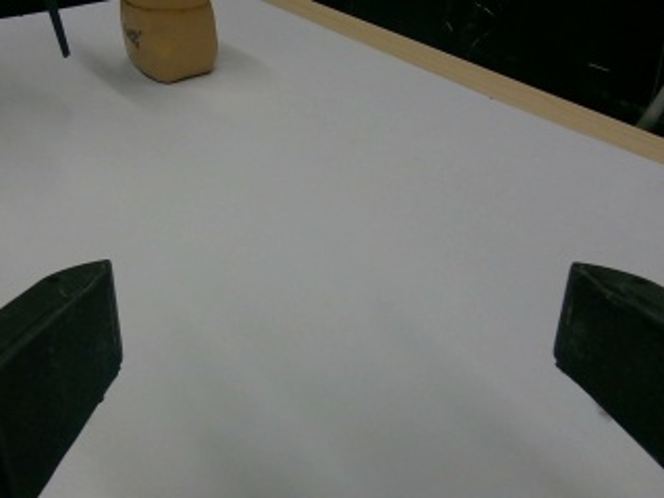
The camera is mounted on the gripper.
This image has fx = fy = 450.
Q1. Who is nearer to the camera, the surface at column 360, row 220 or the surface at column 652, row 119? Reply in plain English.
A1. Depth-wise, of the surface at column 360, row 220 and the surface at column 652, row 119, the nearer is the surface at column 360, row 220.

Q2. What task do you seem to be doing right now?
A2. I seem to be hovering over a white surface with my gripper open, but the photo doesn't show what the task is.

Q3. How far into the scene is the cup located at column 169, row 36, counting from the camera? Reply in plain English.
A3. The cup located at column 169, row 36 appears at a camera distance of 33.6 centimetres.

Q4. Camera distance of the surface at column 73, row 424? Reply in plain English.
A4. The surface at column 73, row 424 appears at a camera distance of 6.9 centimetres.

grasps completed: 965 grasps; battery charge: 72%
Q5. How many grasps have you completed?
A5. I have completed 965 grasps.

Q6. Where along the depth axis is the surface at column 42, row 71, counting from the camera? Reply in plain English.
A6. The distance from the camera to the surface at column 42, row 71 is 35.8 centimetres.

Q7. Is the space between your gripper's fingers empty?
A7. Yes, it is

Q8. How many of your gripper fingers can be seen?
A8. Two

